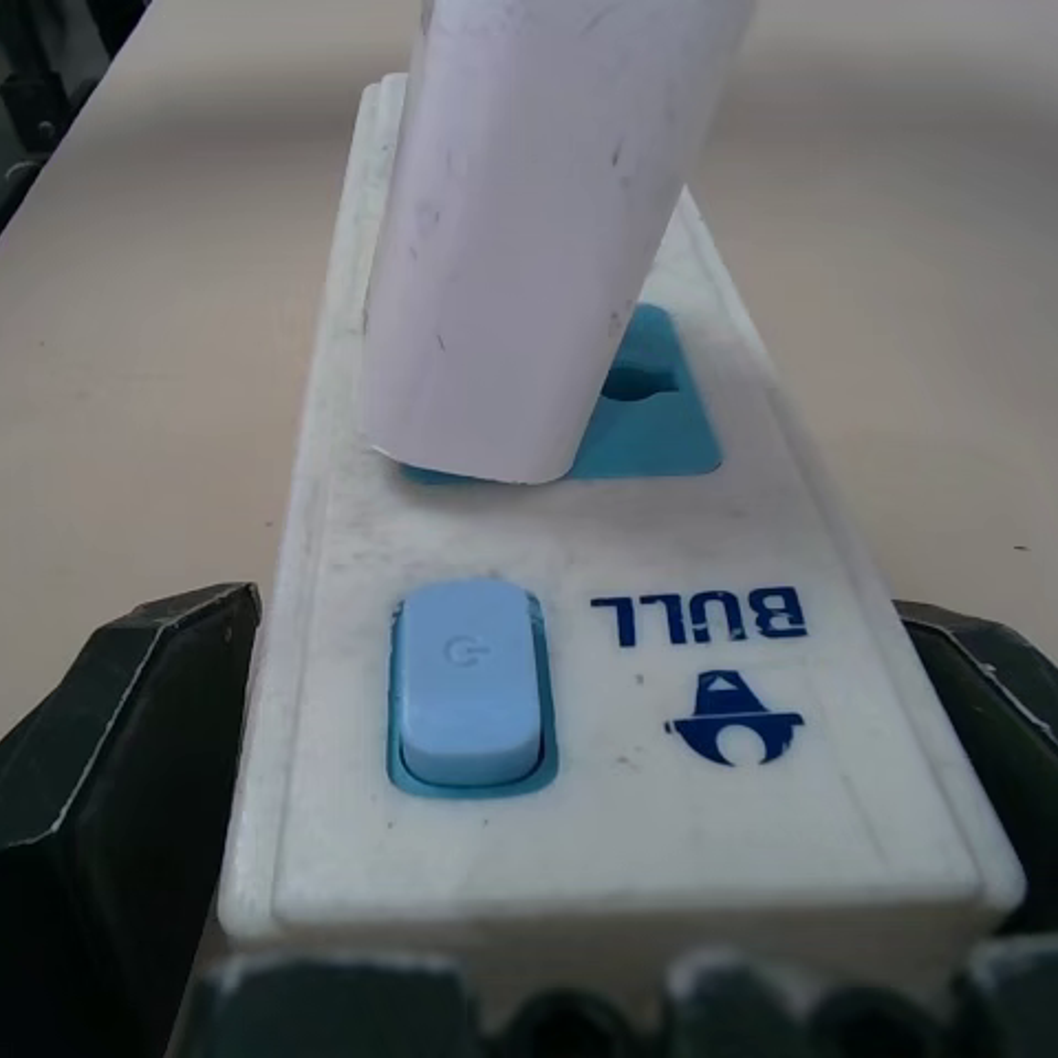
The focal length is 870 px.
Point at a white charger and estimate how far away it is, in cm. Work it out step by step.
Location: (547, 223)
Edges: (391, 194), (657, 248)
Apparent size = sqrt((657 - 391)^2 + (248 - 194)^2) = 271 px
Actual size ≈ 2.2 cm
Distance = focal length * actual size / apparent size = 870 * 2.2 / 271 = 7.1 cm
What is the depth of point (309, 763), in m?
0.06
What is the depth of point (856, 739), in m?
0.07
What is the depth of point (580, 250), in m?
0.07
